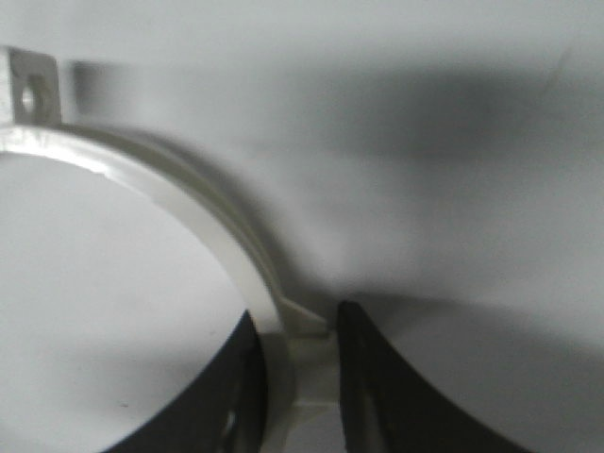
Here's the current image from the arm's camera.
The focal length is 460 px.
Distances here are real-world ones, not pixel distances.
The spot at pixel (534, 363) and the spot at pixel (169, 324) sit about 98 millimetres from each other.
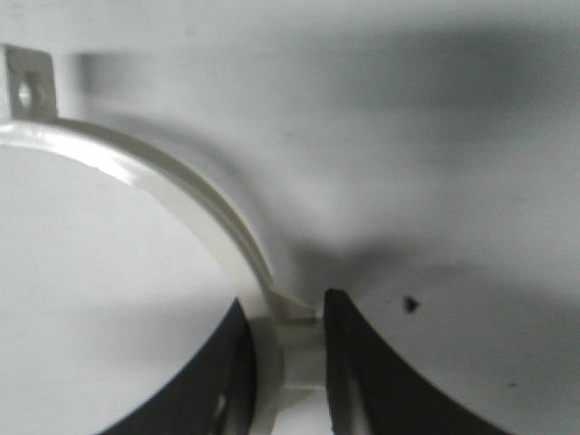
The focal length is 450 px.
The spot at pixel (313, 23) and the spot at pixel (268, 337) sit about 83 millimetres from each other.
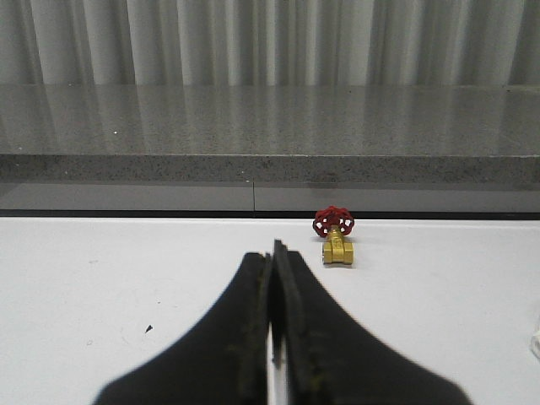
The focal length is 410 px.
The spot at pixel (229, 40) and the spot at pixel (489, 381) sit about 911 millimetres from each other.
